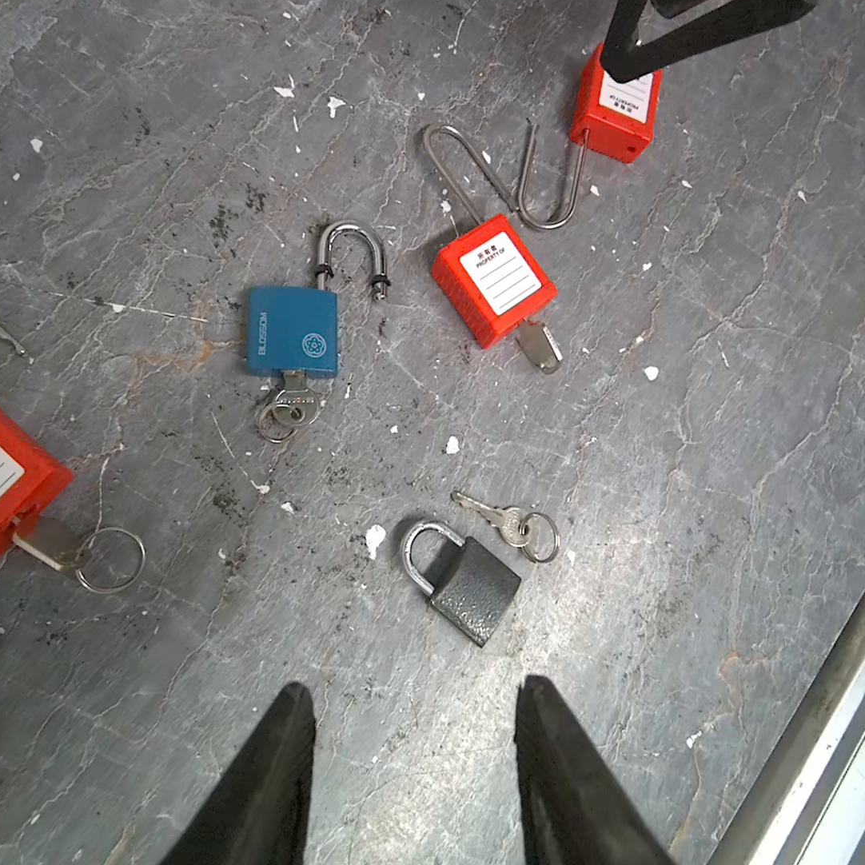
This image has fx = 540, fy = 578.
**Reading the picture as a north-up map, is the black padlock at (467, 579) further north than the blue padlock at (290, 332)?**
no

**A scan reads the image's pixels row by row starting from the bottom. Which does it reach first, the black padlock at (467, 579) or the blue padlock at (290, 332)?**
the black padlock

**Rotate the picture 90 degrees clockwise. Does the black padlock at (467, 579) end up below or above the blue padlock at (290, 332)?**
below

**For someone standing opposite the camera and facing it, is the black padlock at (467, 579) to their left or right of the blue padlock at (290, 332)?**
left

